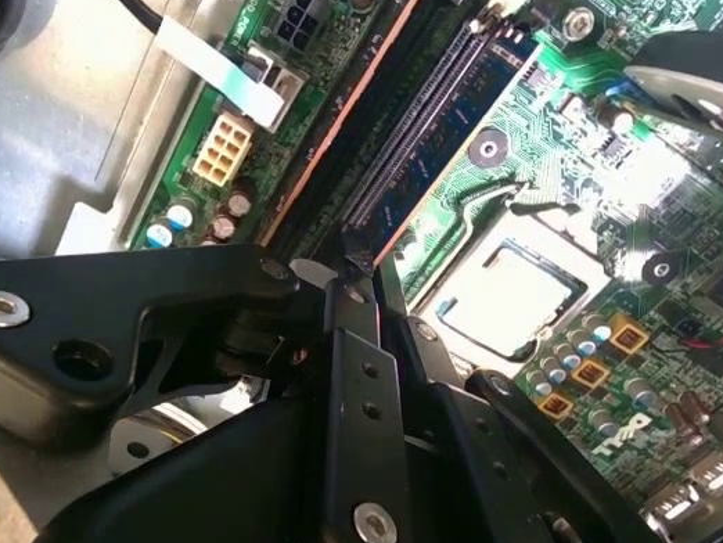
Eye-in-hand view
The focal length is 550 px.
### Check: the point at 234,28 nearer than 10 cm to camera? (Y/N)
N

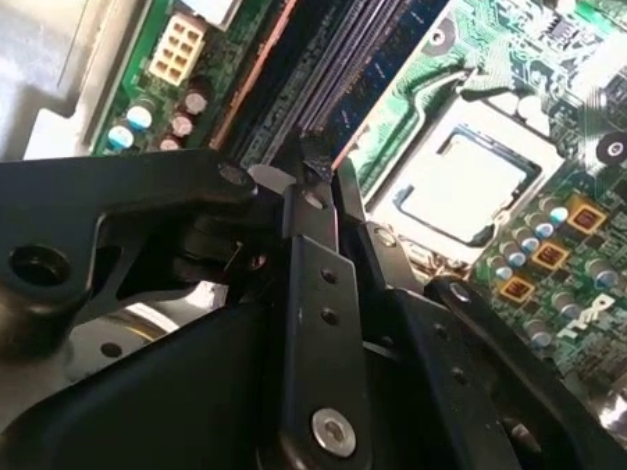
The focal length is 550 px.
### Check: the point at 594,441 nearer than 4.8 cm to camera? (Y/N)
N

